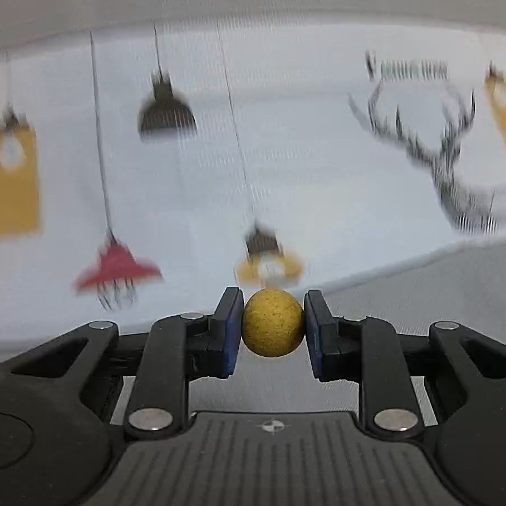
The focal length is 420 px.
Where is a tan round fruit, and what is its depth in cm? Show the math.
Location: (273, 314)
Endpoints: (273, 288), (273, 357)
Size in pixels = 357 - 288 = 69 px
True size ≈ 2.2 cm
Distance from the camera = focal length · true size / size in pixels = 420 · 2.2 / 69 = 13.4 cm
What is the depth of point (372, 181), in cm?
43.5
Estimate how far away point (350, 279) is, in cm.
35.0
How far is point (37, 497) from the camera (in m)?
0.036
